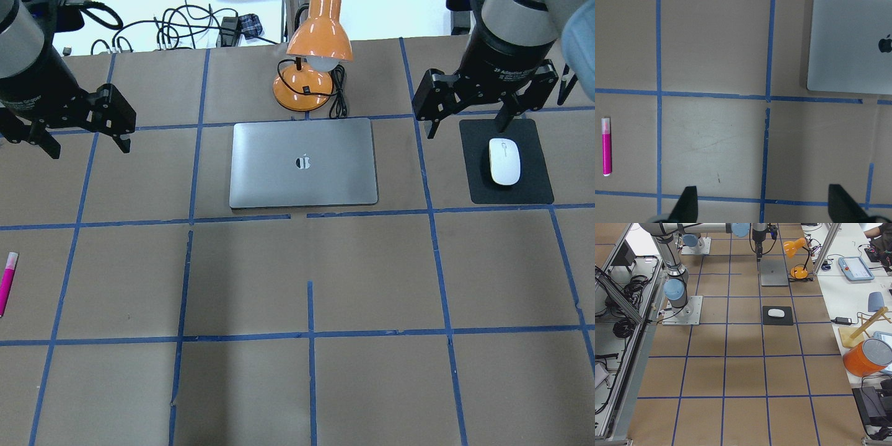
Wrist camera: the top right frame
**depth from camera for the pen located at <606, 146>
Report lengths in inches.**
Approx. 19.0 in.

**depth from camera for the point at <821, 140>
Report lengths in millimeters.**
Approx. 481 mm.

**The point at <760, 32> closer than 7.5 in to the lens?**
No.

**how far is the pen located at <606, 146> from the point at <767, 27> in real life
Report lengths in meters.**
Approx. 0.441 m.

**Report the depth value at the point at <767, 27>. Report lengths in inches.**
Approx. 17.9 in.

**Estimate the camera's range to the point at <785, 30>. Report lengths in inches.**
Approx. 17.9 in.

